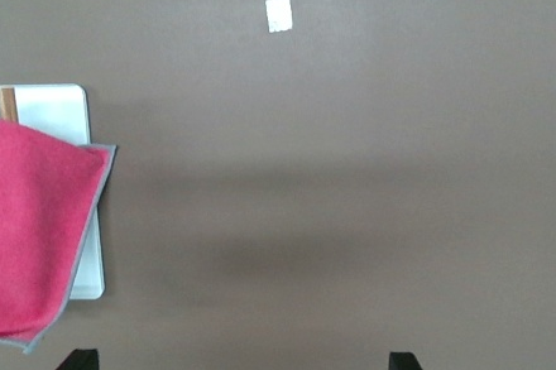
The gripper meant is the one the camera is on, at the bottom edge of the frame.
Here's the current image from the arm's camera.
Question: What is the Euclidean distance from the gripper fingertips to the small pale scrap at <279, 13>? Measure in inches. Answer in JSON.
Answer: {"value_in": 16.0}

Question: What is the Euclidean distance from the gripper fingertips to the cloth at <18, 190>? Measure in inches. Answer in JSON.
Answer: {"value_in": 13.7}

